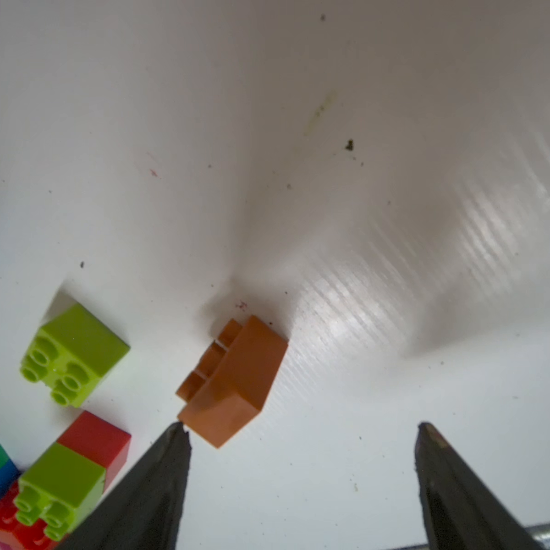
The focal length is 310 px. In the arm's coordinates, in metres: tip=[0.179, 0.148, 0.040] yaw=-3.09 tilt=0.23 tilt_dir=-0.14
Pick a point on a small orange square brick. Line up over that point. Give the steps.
Small orange square brick: at (235, 381)
Going straight down, the gripper lands at: (320, 365)
Error right in the picture ≈ -0.024 m
Error up in the picture ≈ 0.012 m (measured parallel to the ground, though from here the point appears below the landing spot)
Picture right, in the arm's axes = (cos(yaw), sin(yaw)) = (cos(-3.09), sin(-3.09)) = (-0.999, -0.052)
Picture up, in the arm's axes = (-sin(yaw), cos(yaw)) = (0.052, -0.999)
Move = error right × picture right + error up × picture up = -0.024 × (-0.999, -0.052) + 0.012 × (0.052, -0.999) = (0.025, -0.011) m
Target = tip + move = (0.179, 0.148) + (0.025, -0.011) = (0.204, 0.137) m
Length of the move = √(0.025² + (-0.011)²) = 0.027 m
Lined up before moving (within 0.02 m)? 0.027 ≥ 0.02, so no
